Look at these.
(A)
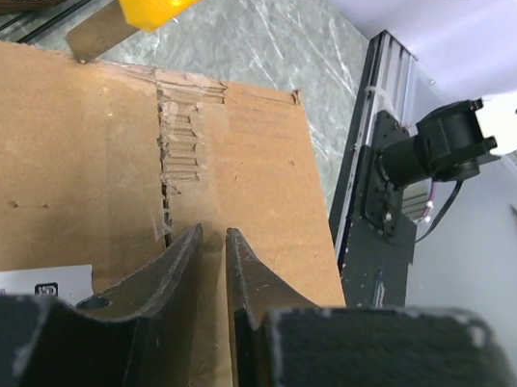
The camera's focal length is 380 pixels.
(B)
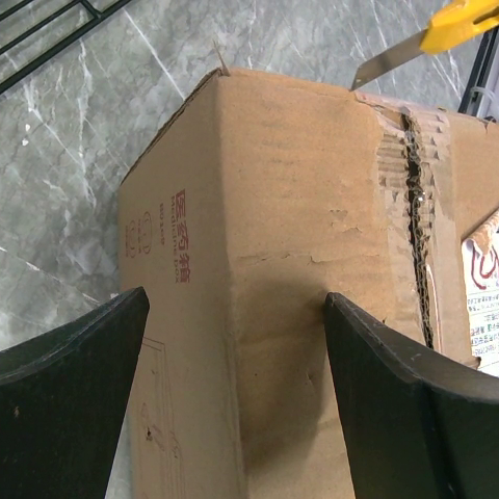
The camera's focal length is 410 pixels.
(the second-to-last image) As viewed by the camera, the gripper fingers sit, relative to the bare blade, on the right.
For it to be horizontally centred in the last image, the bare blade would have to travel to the left.
